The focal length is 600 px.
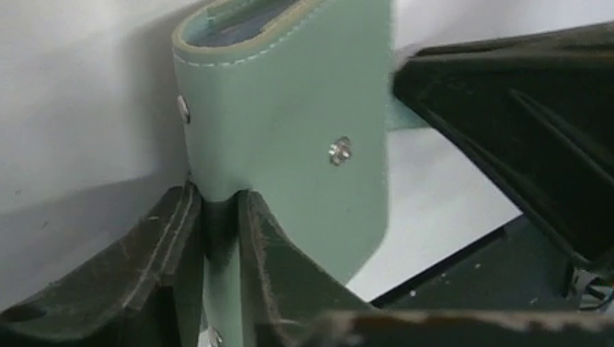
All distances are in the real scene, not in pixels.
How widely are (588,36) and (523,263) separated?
20.8cm

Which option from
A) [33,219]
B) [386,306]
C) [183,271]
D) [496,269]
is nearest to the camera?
[183,271]

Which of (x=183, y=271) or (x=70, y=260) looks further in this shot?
(x=70, y=260)

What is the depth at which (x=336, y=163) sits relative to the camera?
0.172 meters

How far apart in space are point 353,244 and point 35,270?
0.328 feet

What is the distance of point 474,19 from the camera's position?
0.787 feet

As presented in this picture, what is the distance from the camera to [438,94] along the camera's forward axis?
19.0 cm

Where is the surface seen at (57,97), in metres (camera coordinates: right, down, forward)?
(-0.055, -0.017, 0.125)

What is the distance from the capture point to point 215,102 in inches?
4.85

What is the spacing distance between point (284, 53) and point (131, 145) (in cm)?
4.4

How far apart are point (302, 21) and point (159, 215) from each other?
0.054m

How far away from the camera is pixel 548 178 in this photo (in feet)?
0.607

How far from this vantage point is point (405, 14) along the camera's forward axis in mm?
206

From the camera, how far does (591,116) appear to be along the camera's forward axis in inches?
6.82

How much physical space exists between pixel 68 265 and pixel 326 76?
79mm

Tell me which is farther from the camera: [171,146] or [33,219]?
[171,146]

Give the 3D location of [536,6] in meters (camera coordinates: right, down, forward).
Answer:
(0.101, -0.075, 0.273)

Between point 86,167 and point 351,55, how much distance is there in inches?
2.90

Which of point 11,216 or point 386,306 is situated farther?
point 386,306

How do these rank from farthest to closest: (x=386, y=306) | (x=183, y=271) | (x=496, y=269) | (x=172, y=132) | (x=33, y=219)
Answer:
(x=496, y=269)
(x=386, y=306)
(x=172, y=132)
(x=33, y=219)
(x=183, y=271)

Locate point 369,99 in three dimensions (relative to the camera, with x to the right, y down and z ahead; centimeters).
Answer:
(1.7, -2.2, 17.5)

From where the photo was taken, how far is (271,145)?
142mm

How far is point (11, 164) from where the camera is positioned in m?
0.123
